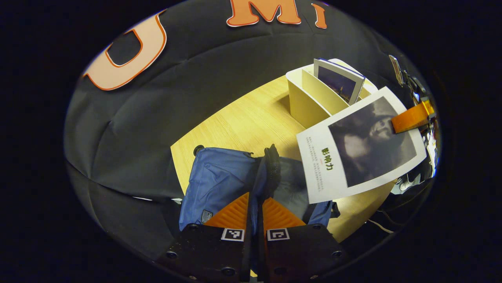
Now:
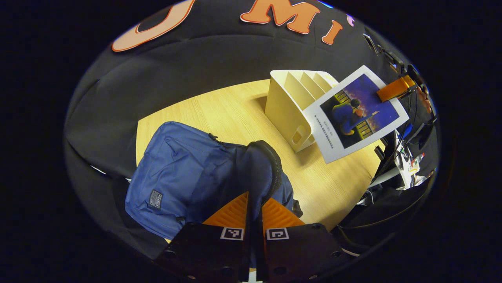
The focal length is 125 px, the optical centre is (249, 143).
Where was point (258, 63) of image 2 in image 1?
[267, 65]
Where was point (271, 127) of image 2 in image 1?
[301, 128]
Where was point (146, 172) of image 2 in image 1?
[194, 196]
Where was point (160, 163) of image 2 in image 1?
[206, 187]
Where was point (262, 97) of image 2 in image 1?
[284, 97]
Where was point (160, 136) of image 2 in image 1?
[200, 163]
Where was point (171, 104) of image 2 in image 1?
[197, 125]
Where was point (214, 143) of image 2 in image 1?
[250, 160]
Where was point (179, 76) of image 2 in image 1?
[195, 97]
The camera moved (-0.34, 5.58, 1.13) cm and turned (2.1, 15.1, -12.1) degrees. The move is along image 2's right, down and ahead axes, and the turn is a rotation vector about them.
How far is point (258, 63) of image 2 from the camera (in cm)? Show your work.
Match in image 1: (267, 65)
Lens distortion: too large to triangulate
Depth ≈ 50.8 cm
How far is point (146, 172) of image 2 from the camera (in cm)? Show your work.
Match in image 1: (194, 196)
Lens distortion: too large to triangulate
Depth ≈ 23.1 cm
